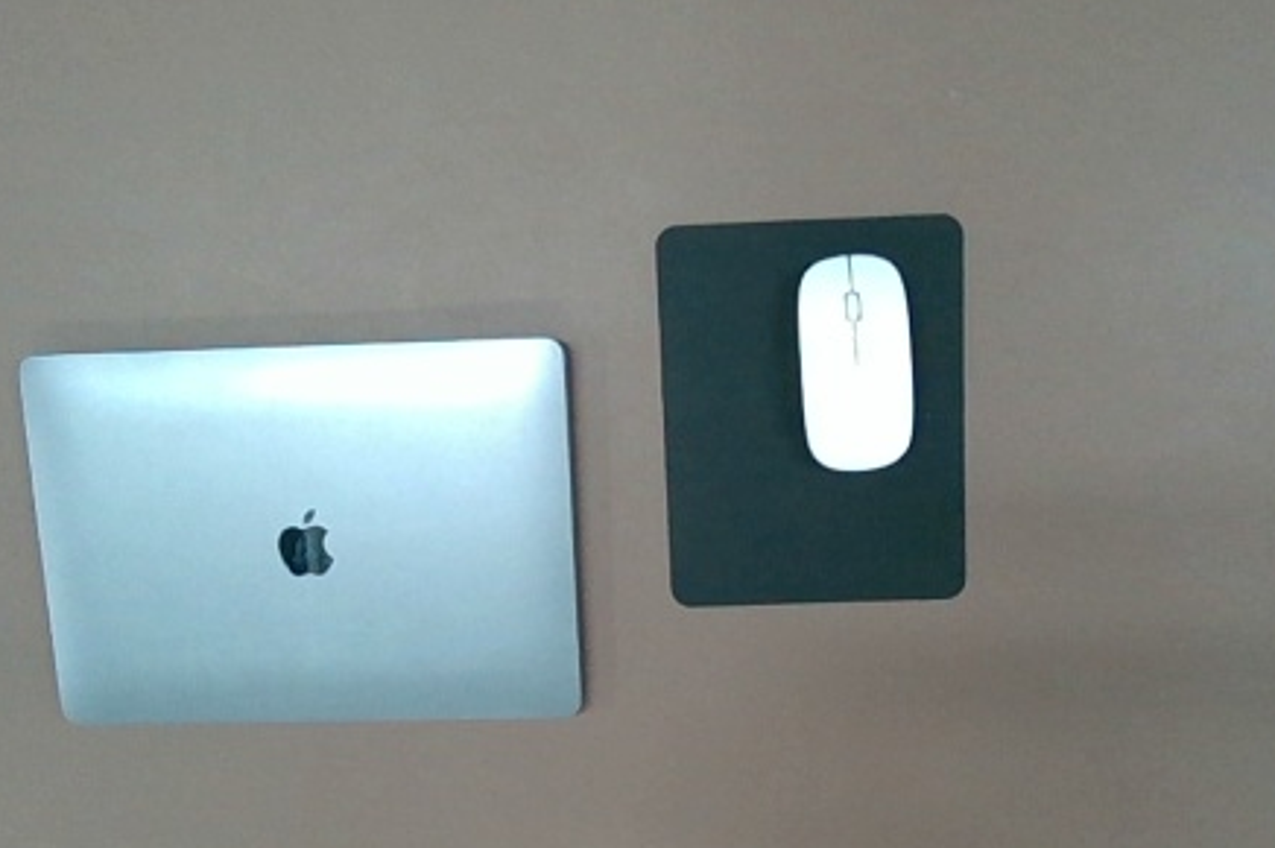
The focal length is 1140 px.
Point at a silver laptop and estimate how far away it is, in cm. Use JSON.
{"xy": [323, 530], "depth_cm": 63.1}
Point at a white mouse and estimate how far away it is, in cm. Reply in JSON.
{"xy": [849, 308], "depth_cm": 59.1}
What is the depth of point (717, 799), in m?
0.659
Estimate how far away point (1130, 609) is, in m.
0.635
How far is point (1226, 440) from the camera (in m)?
0.619
